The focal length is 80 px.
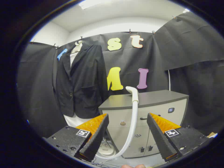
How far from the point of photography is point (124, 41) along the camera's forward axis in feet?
2.941

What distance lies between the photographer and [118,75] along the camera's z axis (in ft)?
2.952

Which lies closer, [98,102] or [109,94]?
[98,102]

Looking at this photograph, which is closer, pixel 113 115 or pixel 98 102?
pixel 113 115

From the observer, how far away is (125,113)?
0.342 meters

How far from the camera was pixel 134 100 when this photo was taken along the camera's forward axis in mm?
330

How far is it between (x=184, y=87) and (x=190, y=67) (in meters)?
0.288

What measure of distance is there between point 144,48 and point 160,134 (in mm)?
1101

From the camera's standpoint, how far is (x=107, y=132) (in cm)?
37.9

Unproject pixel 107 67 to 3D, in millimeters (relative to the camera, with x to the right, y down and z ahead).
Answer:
(-60, -239, 931)

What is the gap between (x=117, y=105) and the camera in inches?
14.71

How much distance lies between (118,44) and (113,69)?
42.5cm

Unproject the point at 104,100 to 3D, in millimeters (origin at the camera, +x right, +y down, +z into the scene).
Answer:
(-56, 130, 515)

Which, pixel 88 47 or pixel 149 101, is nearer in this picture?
pixel 149 101

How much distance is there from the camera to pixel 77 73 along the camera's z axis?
47.9 cm

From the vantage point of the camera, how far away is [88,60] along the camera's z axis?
48.4 centimetres

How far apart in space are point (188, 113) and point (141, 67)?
91.2 cm
